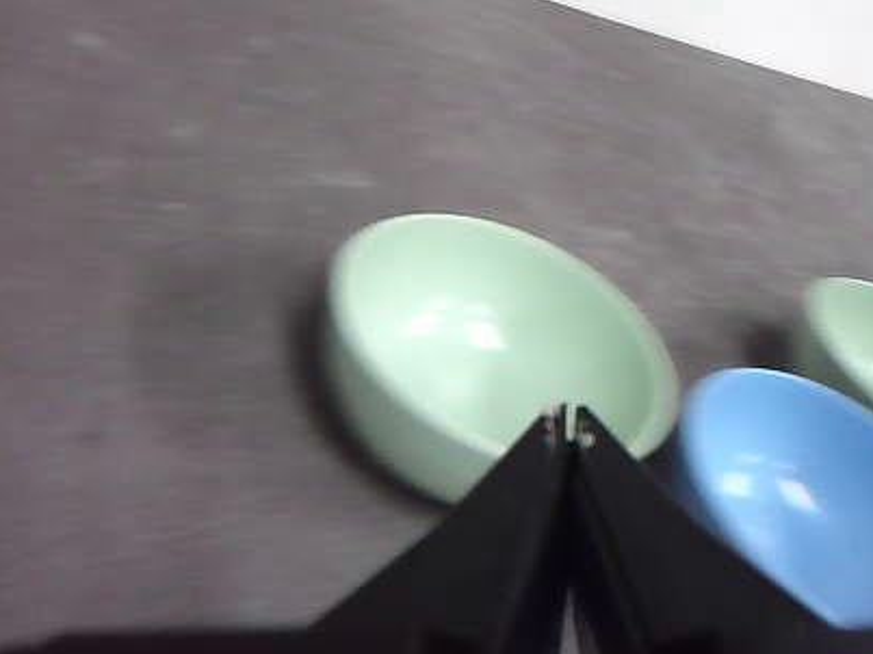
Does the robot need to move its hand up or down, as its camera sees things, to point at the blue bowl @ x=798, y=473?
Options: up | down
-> down
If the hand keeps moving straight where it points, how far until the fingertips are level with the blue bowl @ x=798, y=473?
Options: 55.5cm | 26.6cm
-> 26.6cm
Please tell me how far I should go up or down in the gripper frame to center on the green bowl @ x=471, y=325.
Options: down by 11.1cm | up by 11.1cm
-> down by 11.1cm
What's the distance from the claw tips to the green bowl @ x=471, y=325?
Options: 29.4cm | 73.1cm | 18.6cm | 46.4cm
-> 29.4cm
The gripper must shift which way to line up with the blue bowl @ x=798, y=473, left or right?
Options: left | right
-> right
